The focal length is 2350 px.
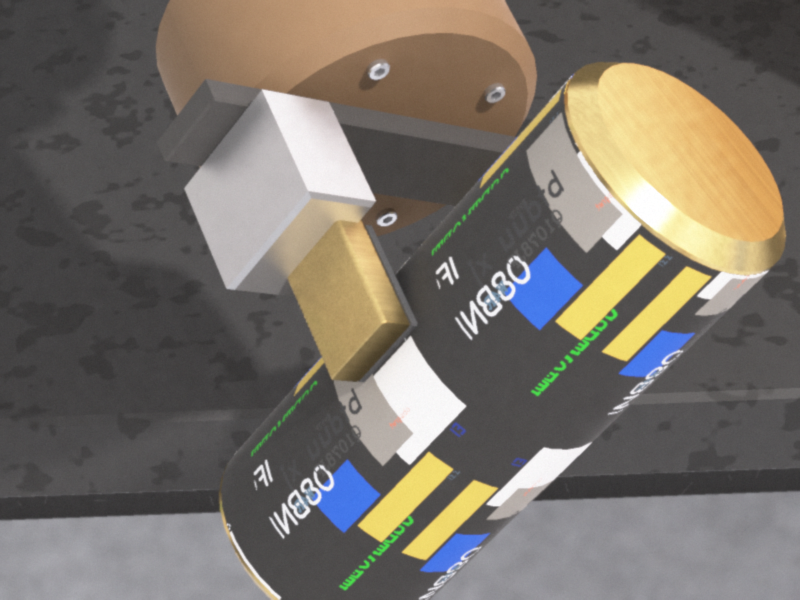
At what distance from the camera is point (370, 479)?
1.560 feet

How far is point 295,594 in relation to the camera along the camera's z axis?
495 mm

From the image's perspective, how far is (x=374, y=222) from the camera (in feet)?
1.77

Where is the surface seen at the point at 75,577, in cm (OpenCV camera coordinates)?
(-24.3, 20.8, 176.3)

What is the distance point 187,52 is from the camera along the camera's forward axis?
50.9 centimetres

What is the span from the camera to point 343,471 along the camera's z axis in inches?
18.84

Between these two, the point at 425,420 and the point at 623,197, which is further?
the point at 425,420

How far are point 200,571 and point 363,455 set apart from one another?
51.41 inches

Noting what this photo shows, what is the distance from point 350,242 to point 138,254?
0.818 feet

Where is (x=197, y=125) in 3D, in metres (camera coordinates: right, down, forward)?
(-0.041, -0.035, 0.477)

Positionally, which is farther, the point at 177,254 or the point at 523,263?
the point at 177,254

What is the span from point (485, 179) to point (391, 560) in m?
0.08

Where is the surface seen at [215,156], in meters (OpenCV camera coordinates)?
(-0.038, -0.029, 0.483)

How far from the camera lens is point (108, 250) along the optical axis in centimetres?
70.9

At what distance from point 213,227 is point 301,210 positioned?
2.7 cm

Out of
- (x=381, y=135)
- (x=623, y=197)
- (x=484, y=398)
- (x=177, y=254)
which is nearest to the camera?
(x=623, y=197)

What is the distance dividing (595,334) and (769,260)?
0.04 metres

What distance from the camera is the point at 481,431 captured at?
462mm

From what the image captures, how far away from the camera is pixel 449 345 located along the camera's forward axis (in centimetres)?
45.7

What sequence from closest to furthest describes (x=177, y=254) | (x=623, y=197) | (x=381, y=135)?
(x=623, y=197)
(x=381, y=135)
(x=177, y=254)

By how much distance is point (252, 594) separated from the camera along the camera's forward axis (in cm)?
173.9

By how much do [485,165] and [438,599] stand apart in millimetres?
1223

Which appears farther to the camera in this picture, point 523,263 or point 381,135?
point 381,135
